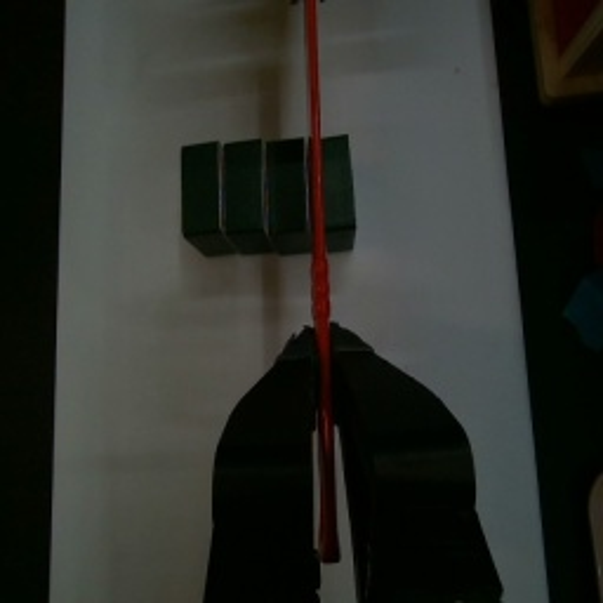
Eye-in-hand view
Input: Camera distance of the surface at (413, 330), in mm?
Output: 207
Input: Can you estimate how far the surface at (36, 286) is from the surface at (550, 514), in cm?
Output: 31.5
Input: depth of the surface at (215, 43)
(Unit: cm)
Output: 23.6
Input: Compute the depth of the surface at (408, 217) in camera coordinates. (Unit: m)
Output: 0.215
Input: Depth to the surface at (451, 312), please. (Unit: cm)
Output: 20.7
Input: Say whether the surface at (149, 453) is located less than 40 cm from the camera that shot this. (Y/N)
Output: Y.
